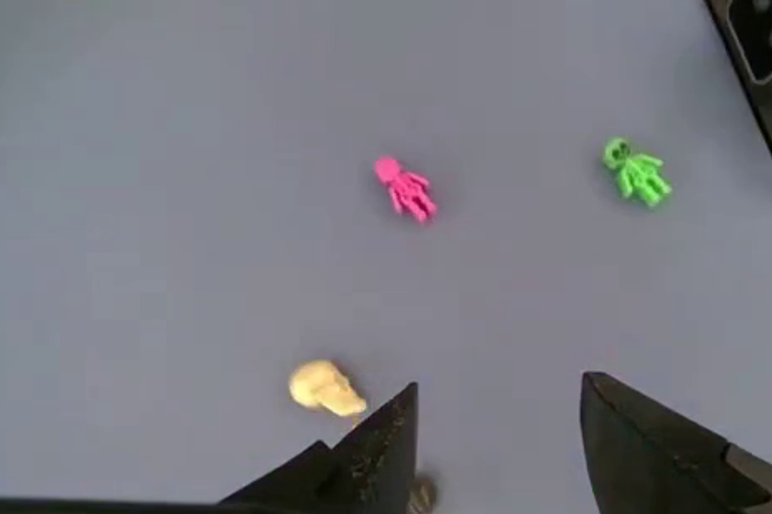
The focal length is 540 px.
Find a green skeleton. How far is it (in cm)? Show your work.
Pixel: (638, 167)
Endpoints: (604, 155), (670, 194)
Span in the image = sqrt((670 - 604)^2 + (194 - 155)^2) = 77 px
Real span: about 3.4 cm
Depth = focal length * real span / span in the image = 540 * 3.4 / 77 = 23.8 cm
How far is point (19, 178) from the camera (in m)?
0.266
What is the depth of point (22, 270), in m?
0.260
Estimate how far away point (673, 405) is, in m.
0.238
